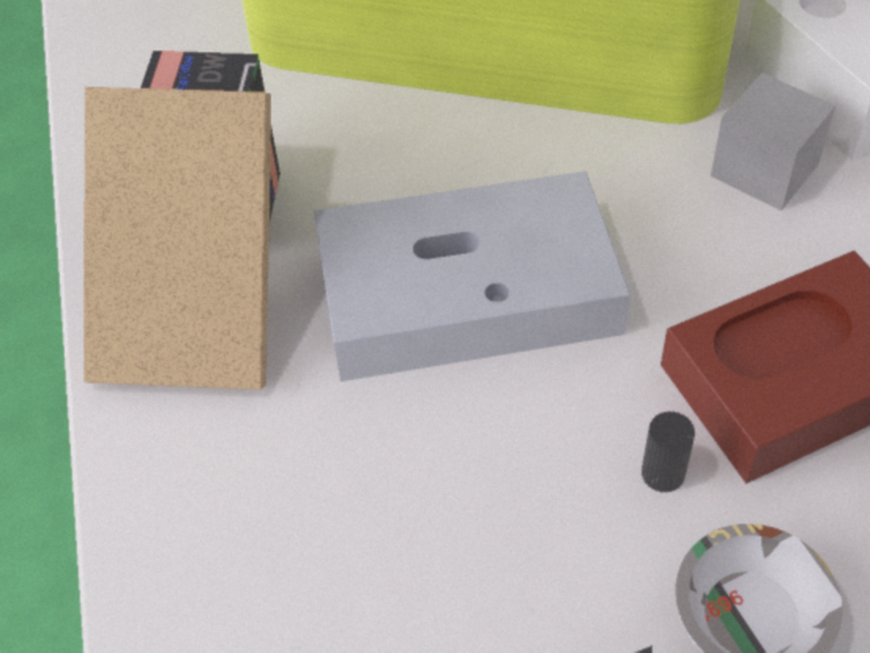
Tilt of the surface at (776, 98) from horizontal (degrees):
0
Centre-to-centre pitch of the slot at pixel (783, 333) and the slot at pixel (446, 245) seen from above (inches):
5.3
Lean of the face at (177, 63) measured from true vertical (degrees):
90
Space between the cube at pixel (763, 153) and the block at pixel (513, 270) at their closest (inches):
2.4
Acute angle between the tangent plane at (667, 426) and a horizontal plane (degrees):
0
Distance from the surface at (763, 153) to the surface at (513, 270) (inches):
4.9
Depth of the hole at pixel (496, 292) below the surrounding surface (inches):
0.3
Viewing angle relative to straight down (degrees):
38
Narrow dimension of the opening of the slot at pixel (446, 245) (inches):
0.5
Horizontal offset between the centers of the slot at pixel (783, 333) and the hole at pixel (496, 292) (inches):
4.3
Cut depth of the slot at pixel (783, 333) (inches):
0.2
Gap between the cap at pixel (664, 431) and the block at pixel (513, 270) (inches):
2.2
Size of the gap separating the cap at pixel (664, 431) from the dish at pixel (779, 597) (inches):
1.1
